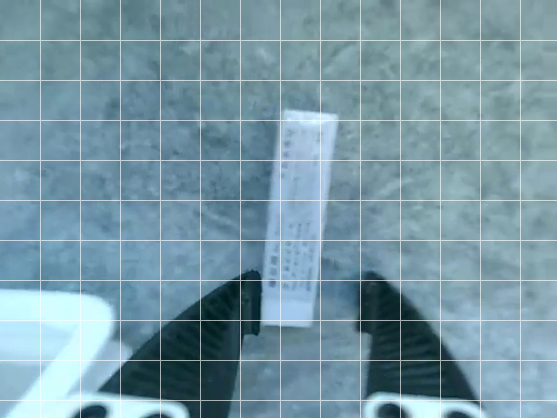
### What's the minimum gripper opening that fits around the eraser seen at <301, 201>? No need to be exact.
18 mm.

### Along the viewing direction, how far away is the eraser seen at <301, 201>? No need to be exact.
122 mm.

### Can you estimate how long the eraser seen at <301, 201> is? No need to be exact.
68 mm.

